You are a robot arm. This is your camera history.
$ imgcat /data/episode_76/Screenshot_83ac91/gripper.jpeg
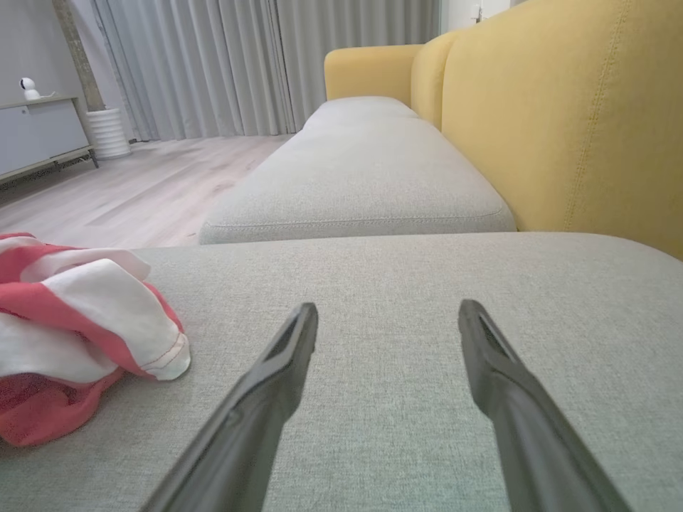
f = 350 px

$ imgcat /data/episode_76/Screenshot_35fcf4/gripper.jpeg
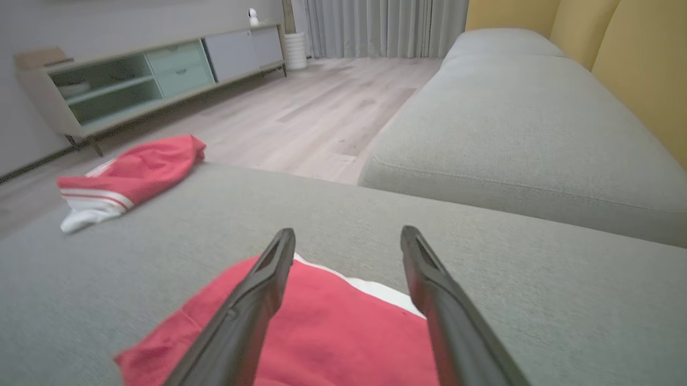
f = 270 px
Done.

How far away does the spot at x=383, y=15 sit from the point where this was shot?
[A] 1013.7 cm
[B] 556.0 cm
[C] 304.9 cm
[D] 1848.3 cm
C
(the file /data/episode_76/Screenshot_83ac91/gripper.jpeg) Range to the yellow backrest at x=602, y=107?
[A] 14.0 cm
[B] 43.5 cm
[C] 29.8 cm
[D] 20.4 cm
B
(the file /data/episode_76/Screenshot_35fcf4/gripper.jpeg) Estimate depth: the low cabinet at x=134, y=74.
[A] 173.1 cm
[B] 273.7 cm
A
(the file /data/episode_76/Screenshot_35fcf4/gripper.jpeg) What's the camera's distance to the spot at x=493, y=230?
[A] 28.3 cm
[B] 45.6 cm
A
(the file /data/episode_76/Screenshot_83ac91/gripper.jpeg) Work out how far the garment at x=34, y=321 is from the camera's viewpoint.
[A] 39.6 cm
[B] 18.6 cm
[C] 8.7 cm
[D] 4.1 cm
B
